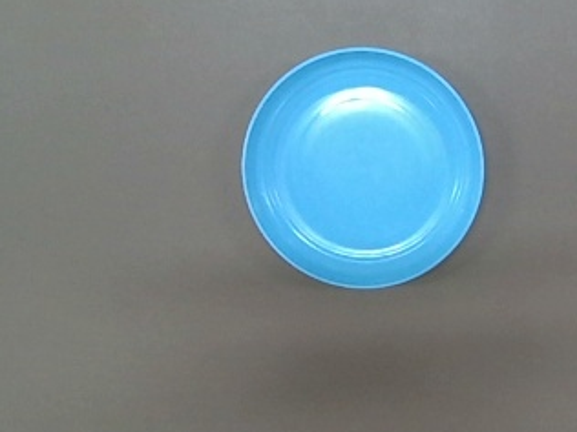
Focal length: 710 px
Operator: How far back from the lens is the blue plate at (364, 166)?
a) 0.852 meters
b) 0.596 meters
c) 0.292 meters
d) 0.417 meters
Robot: b)
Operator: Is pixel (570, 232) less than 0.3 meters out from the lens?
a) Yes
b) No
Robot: b)
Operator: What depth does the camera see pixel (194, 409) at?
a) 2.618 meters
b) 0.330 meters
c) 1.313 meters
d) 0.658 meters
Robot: d)
